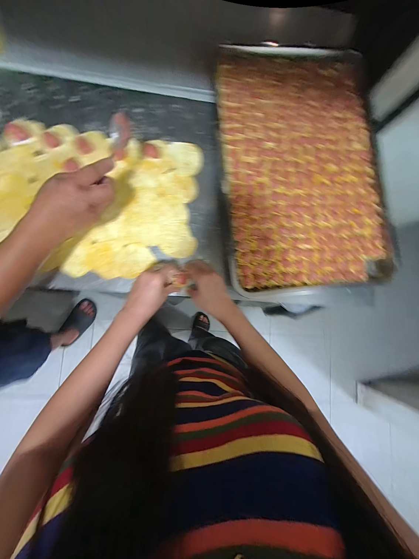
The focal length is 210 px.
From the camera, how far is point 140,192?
0.48 m

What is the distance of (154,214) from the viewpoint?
481mm

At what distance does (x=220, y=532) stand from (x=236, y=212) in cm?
46.0

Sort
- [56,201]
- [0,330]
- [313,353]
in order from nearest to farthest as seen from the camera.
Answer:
[56,201], [0,330], [313,353]

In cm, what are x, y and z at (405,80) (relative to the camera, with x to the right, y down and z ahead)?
(41.0, -41.6, 44.4)

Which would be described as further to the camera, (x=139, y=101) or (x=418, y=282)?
(x=418, y=282)

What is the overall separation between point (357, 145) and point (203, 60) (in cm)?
41.5

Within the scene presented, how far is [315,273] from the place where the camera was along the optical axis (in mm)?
470

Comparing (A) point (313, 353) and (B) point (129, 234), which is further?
(A) point (313, 353)

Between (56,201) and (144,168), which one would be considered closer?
(56,201)

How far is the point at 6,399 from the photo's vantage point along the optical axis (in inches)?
46.13

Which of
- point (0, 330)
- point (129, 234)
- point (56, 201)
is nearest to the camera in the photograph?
point (56, 201)

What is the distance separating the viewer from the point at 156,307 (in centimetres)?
38.9

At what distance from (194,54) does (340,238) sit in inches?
21.29

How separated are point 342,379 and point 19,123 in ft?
5.78

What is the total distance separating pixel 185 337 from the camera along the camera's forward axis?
116.4cm

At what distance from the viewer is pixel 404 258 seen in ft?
4.43

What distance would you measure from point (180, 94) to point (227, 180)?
24.6cm

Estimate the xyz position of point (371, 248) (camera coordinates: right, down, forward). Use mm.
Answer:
(377, -72, 495)

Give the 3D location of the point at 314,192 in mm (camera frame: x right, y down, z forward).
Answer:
(248, -205, 503)

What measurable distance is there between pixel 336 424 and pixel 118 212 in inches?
65.30

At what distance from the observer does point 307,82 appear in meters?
0.52

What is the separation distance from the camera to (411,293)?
4.538ft
